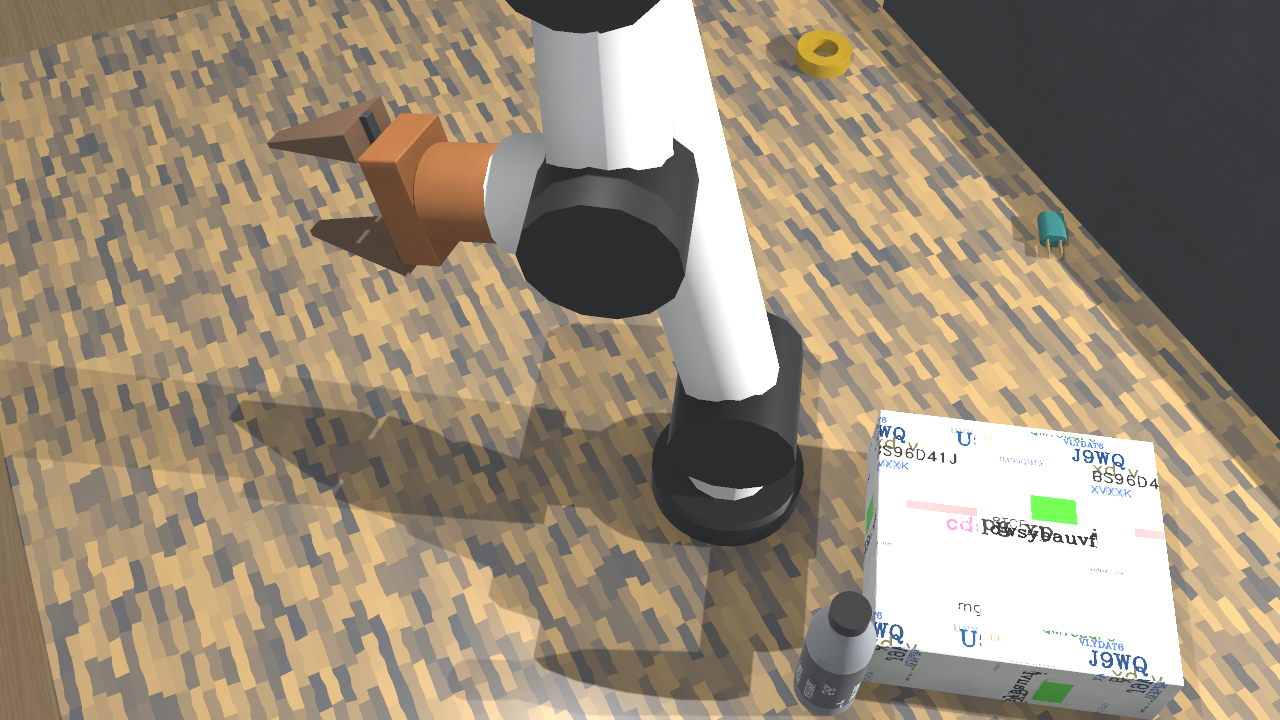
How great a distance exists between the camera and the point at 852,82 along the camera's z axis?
57.27 inches

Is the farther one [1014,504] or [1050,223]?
[1050,223]

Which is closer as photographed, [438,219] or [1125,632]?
[438,219]

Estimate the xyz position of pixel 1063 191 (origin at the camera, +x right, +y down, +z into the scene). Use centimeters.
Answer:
(60.5, -24.1, 180.5)

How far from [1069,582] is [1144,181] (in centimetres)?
82.6

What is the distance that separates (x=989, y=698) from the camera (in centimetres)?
101.6

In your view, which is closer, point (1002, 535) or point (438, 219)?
point (438, 219)

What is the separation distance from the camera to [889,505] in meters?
1.04

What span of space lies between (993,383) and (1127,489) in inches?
7.34

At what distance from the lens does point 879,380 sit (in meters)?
1.20

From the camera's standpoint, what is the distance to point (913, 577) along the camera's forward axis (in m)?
1.00

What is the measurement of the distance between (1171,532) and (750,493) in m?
0.38

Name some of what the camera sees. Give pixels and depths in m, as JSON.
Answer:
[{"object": "plug", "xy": [1052, 230], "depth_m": 1.296}, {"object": "box", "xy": [1018, 566], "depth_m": 1.008}]

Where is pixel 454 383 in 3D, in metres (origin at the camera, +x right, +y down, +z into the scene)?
(-0.175, 0.022, 1.191)

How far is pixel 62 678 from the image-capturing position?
1.01 meters

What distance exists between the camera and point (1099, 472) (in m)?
1.06

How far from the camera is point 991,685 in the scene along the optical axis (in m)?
1.00

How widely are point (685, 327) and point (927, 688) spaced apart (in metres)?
0.37
